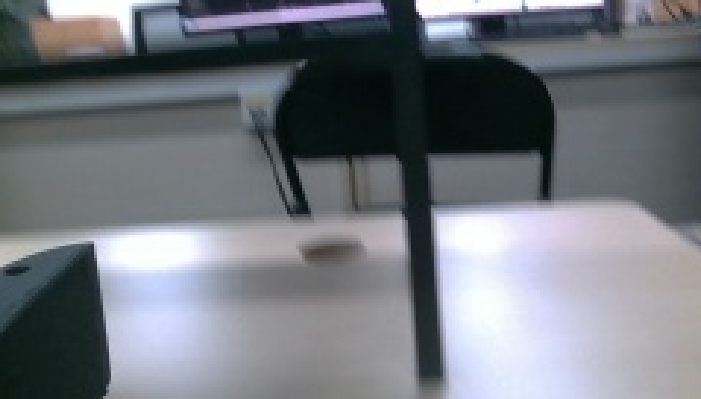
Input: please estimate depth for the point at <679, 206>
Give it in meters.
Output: approx. 1.50 m
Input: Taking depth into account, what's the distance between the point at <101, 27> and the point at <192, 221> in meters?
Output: approx. 2.84 m
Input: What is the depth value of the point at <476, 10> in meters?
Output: approx. 1.81 m
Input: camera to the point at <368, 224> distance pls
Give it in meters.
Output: approx. 0.56 m
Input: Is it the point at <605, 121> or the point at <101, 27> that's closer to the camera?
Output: the point at <605, 121>
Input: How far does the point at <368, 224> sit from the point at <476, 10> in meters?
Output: approx. 1.41 m
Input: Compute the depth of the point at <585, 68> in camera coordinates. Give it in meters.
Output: approx. 1.44 m
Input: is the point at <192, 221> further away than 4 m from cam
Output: no
